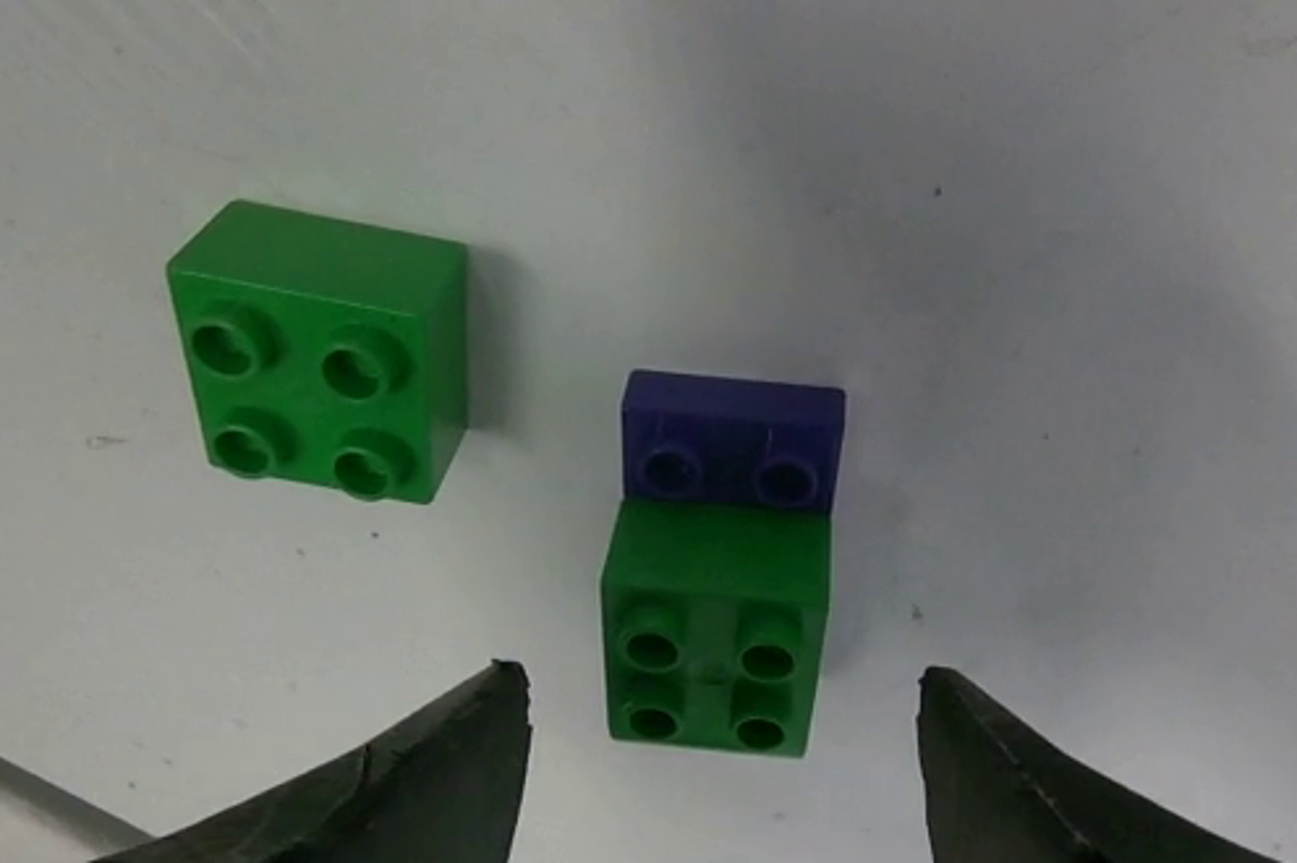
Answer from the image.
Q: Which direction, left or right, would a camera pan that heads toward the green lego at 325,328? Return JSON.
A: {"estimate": "left"}
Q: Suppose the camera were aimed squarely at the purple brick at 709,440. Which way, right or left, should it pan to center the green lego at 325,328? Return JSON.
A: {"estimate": "left"}
